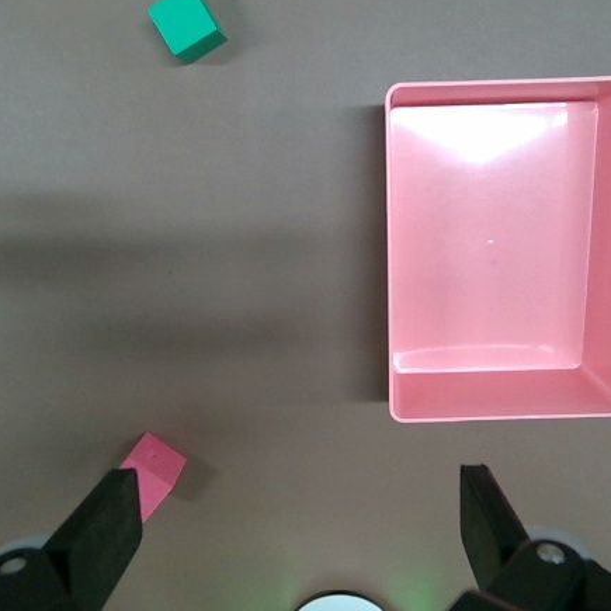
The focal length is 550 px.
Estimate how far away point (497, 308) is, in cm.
61.3
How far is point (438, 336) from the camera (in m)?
0.62
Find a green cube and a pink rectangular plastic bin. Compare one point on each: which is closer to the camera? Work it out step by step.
Green cube: at (190, 31), depth ~ 50.6 cm
Pink rectangular plastic bin: at (521, 181), depth ~ 58.0 cm
Comparison: 50.6 < 58.0
Closer to the camera: green cube
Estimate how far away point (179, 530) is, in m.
0.69
